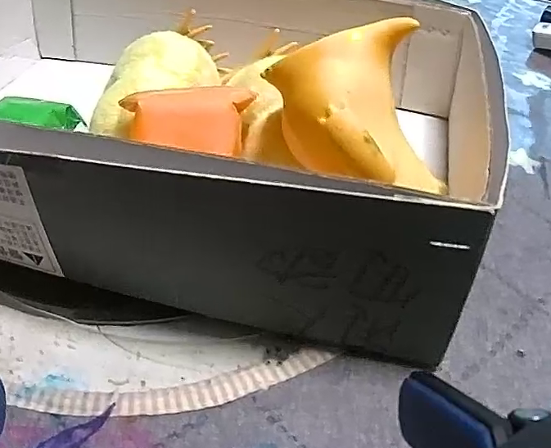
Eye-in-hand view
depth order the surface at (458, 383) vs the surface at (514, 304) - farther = the surface at (514, 304)
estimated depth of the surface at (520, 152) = 32.4 centimetres
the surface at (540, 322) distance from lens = 22.6 centimetres
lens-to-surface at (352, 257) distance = 18.0 centimetres
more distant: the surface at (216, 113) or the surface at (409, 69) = the surface at (409, 69)
